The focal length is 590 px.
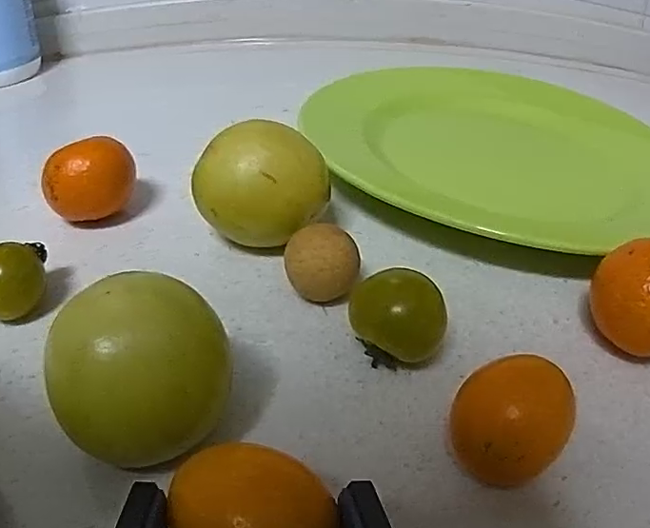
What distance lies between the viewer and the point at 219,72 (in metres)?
0.429

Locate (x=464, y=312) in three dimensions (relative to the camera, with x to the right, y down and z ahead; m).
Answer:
(0.049, 0.016, 0.200)

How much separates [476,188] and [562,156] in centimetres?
7.9

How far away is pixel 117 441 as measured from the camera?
4.95 inches

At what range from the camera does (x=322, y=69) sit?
0.433m

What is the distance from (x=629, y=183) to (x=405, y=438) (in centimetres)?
20.6

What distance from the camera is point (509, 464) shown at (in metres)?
0.128

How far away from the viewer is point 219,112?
0.356 meters

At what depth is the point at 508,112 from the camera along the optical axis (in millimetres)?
352

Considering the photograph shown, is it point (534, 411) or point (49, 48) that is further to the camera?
point (49, 48)

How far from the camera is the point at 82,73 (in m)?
0.456

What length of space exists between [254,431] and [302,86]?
0.299 meters

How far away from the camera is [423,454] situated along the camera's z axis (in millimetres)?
150

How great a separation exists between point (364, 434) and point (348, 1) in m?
0.446

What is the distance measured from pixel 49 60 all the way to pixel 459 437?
53.2 centimetres

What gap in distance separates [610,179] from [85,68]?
421mm

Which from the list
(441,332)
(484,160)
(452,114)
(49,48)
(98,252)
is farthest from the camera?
(49,48)

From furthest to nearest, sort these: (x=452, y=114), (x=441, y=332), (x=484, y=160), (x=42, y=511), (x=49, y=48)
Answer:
(x=49, y=48) > (x=452, y=114) > (x=484, y=160) > (x=441, y=332) > (x=42, y=511)

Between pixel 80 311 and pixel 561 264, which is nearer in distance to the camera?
pixel 80 311

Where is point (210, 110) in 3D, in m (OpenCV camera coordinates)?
(-0.070, -0.098, 0.359)

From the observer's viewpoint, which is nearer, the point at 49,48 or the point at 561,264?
the point at 561,264

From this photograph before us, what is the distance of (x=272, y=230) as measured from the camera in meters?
0.209

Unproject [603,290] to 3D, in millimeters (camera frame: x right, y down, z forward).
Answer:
(92, 6, 178)
